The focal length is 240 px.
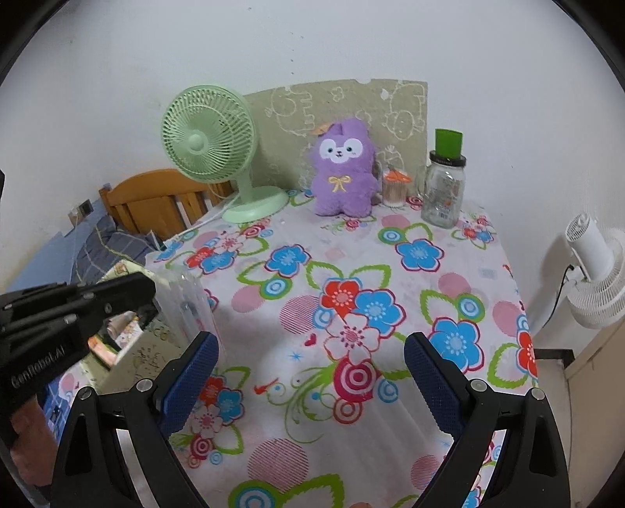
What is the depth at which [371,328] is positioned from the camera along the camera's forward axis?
28.0 cm

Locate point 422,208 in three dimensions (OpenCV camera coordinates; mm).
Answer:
(225, -118, 437)

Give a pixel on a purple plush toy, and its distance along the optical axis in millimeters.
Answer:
(344, 176), 448 millimeters

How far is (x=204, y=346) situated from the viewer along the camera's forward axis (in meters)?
0.10

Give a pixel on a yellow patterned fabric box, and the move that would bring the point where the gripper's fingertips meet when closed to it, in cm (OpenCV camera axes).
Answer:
(149, 352), offset (-16.2, 4.8, 5.9)

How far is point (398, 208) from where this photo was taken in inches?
19.59

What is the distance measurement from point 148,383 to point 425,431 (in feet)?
0.77

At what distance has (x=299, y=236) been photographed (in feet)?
1.49

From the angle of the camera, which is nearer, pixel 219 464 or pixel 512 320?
pixel 219 464

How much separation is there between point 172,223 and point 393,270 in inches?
35.50

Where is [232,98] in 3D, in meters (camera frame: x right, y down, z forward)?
(-0.138, -0.298, 0.330)

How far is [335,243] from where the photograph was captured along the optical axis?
0.42 meters

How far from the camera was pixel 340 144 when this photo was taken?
44.9cm

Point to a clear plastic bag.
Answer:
[188,301]

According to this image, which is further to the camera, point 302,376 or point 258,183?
point 258,183

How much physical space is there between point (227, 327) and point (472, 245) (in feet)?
1.42

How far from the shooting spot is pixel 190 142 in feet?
1.21

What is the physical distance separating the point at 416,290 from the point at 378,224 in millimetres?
182

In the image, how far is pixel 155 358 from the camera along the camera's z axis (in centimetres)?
19.6
